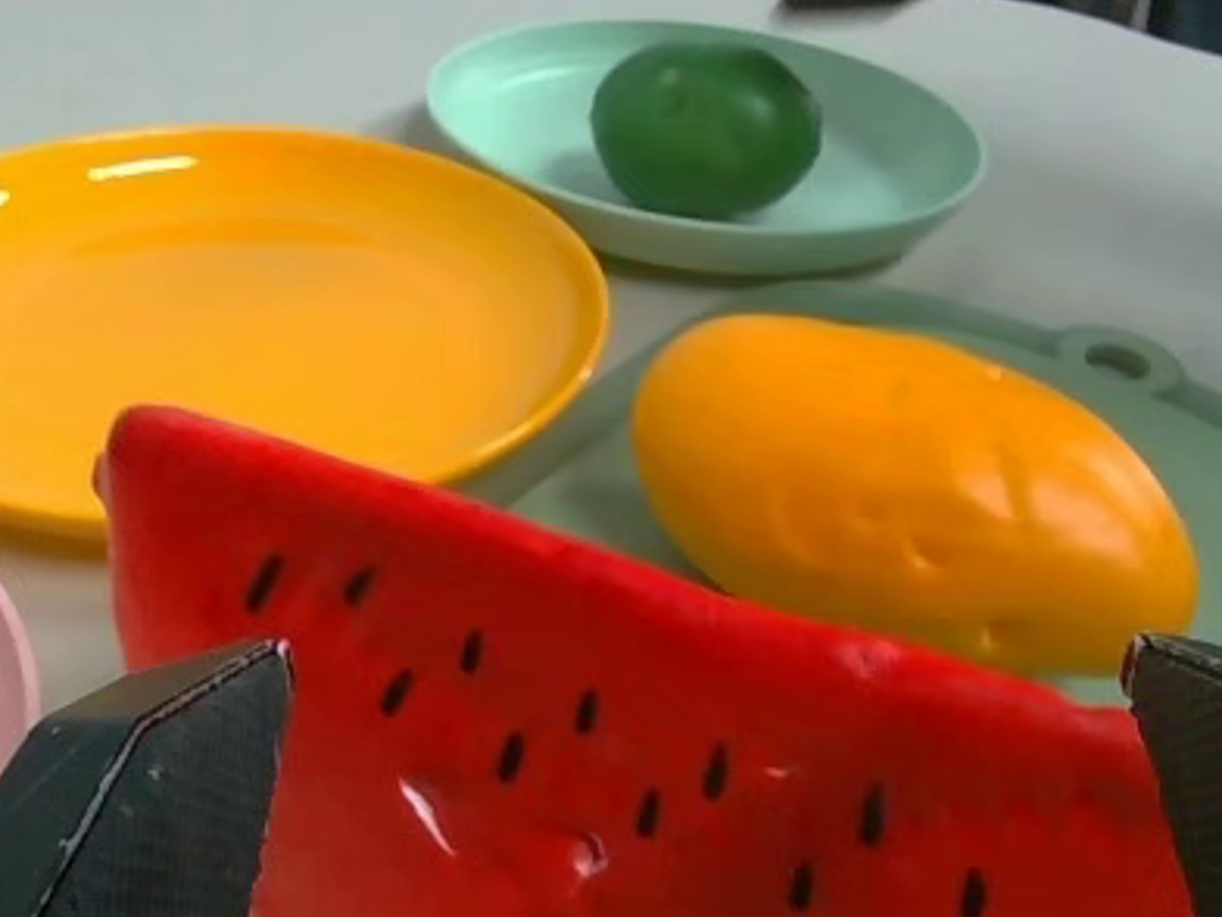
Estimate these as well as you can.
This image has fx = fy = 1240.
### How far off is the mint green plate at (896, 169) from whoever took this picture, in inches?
17.1 in

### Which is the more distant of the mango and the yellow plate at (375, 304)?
The yellow plate

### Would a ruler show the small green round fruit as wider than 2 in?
Yes

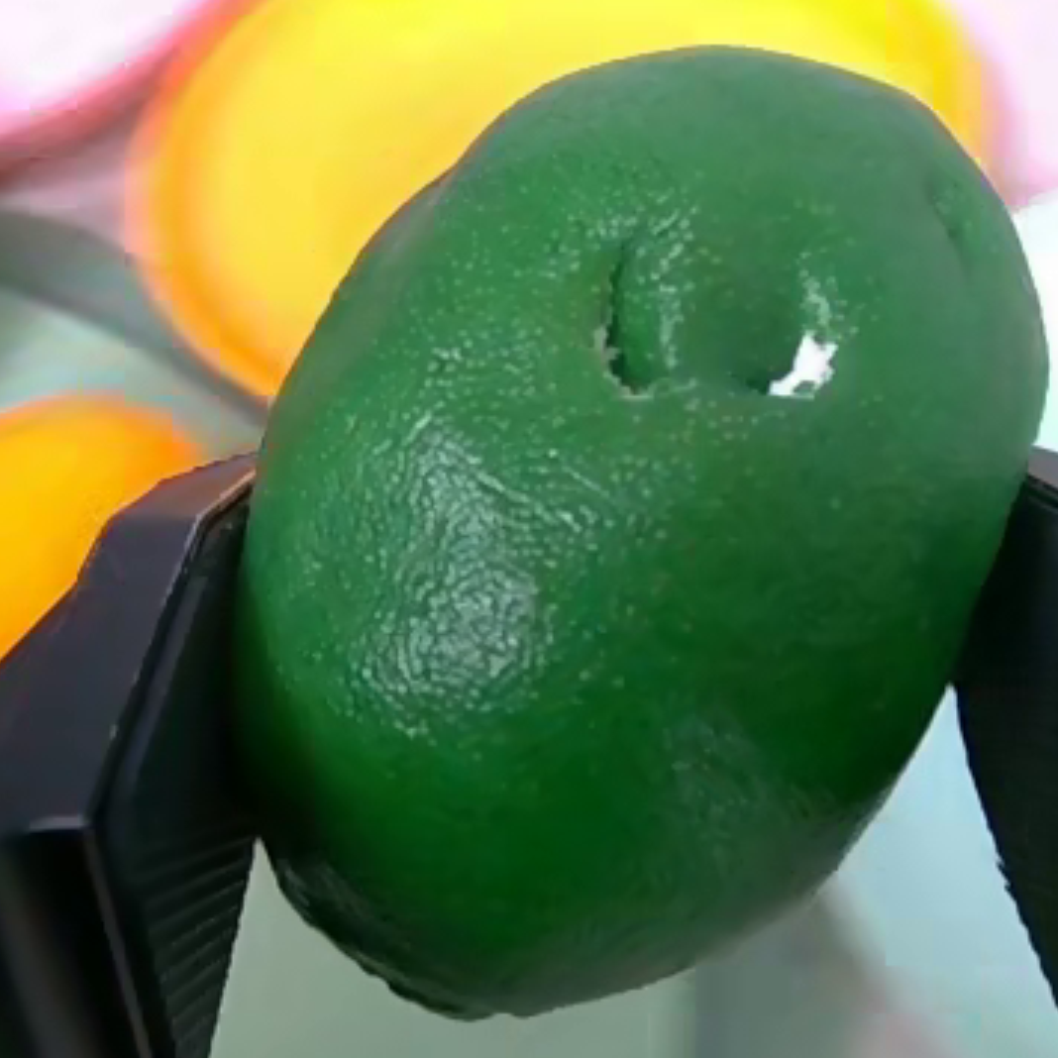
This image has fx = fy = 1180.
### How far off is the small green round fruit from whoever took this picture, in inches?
2.7 in

